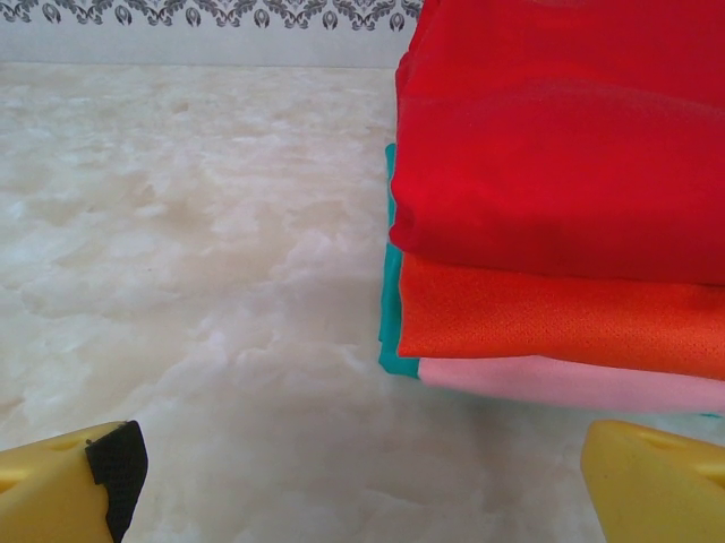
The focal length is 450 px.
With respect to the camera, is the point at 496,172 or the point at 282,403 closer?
the point at 496,172

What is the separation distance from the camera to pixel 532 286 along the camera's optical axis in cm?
15.5

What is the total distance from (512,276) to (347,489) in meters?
0.10

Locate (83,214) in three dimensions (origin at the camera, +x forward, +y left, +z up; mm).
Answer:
(266, 168, 37)

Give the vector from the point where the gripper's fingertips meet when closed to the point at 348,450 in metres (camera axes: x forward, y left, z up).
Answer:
(0.083, 0.006, -0.034)

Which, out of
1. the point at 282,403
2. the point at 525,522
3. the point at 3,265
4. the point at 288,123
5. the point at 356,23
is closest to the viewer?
the point at 525,522

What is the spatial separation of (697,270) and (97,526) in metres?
0.17

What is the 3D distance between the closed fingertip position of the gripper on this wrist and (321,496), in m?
0.09

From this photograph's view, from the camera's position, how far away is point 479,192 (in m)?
0.14

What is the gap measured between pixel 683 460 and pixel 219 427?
15.9 centimetres

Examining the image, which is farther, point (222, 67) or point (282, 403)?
point (222, 67)

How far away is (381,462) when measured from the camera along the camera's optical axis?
6.84 inches

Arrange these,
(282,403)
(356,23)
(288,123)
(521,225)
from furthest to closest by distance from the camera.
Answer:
(356,23) > (288,123) > (282,403) > (521,225)

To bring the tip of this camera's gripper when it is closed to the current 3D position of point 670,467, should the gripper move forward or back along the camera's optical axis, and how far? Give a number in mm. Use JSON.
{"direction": "back", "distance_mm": 24}

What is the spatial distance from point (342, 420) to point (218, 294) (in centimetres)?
9.3

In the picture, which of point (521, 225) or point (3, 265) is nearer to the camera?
point (521, 225)

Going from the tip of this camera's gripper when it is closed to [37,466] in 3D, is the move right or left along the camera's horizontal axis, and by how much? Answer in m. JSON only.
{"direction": "left", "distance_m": 0.053}

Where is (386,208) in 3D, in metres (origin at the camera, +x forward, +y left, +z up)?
(0.281, -0.015, 0.043)

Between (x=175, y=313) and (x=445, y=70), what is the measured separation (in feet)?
0.57

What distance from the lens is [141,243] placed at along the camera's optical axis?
25.1cm

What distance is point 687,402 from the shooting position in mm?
157

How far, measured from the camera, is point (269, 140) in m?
0.33

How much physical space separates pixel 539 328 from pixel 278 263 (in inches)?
5.69

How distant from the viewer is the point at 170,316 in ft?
0.71

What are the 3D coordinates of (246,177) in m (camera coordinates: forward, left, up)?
(0.298, 0.078, 0.067)

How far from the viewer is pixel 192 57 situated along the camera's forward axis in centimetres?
40.8

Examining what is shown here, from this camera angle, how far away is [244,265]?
0.797ft
